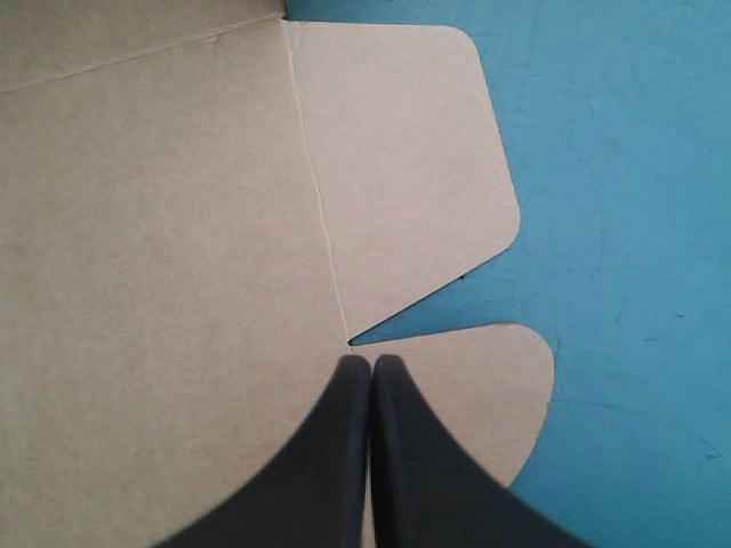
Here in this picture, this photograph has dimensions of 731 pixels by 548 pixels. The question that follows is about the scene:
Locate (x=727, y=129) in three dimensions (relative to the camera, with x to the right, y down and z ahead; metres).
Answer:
(0.176, -0.057, 0.276)

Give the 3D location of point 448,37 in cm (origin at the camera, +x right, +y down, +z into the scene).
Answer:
(4.4, -11.1, 29.9)

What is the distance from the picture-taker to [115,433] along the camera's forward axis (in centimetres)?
28.2

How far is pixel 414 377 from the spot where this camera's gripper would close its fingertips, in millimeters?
155

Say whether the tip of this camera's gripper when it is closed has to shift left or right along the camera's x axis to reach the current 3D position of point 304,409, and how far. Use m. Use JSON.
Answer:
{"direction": "left", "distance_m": 0.031}

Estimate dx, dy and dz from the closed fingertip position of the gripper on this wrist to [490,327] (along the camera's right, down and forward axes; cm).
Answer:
(6.0, 0.7, 15.2)

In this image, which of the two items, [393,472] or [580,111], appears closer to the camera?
[393,472]

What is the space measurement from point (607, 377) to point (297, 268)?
0.517ft

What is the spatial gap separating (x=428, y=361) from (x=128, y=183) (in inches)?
7.22

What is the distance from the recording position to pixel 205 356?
28.6 cm

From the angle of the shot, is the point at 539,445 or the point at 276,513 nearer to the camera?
the point at 276,513

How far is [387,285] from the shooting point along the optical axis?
0.282 meters

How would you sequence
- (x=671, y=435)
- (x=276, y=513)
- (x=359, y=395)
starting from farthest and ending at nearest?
(x=671, y=435), (x=359, y=395), (x=276, y=513)

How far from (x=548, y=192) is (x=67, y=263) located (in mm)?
251

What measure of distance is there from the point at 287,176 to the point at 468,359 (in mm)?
131

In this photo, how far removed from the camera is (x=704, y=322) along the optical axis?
26.5 cm

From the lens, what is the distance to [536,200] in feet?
0.925

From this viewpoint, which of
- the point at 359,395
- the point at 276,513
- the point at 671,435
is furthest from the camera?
the point at 671,435

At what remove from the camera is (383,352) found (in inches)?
10.87

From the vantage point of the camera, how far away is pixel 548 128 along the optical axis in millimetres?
286

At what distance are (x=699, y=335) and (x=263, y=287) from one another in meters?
0.210

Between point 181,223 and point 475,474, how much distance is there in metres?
0.252

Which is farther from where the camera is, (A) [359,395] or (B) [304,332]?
(B) [304,332]

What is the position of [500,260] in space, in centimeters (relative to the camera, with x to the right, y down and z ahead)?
(6.8, 0.7, 27.9)

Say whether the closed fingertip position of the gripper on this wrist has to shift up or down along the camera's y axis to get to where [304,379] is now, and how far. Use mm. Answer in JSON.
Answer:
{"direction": "down", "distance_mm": 33}

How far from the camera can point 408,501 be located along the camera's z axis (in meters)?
0.069

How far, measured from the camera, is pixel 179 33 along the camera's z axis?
0.312m
